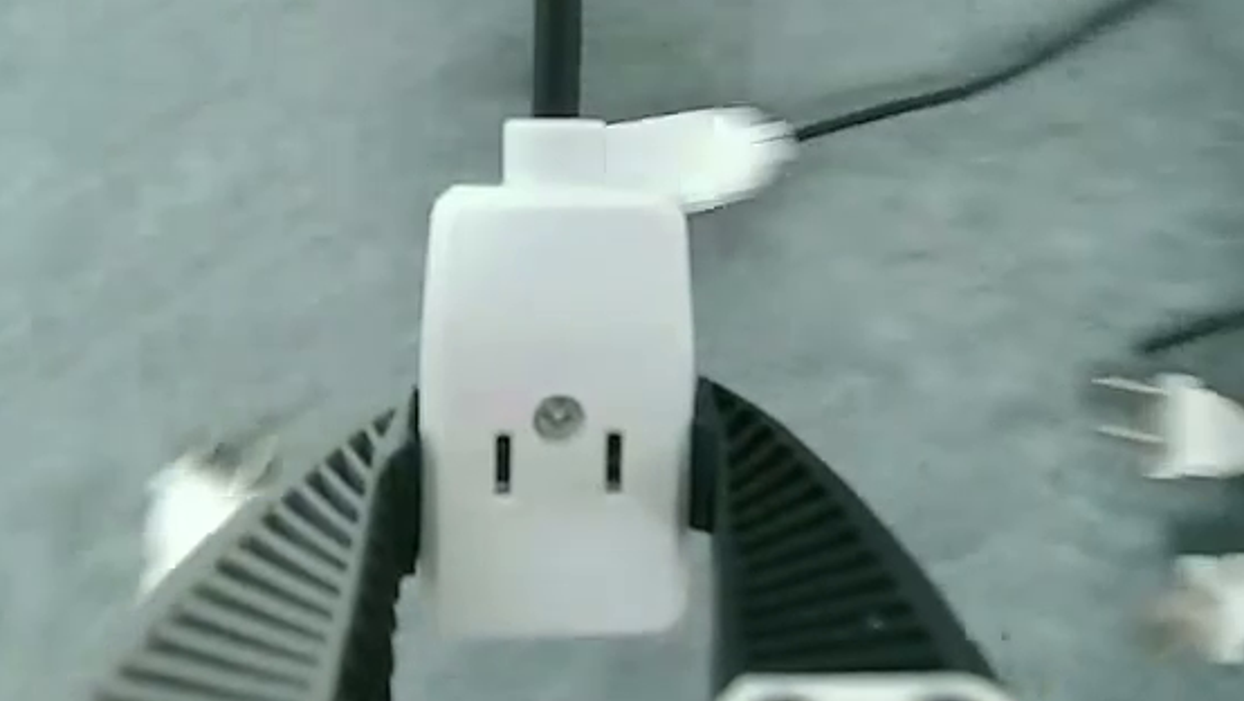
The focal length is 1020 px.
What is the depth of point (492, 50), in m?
0.206
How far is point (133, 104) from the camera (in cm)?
20.4
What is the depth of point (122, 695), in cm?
8.1
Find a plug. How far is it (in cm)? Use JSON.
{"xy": [1191, 430], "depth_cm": 22.4}
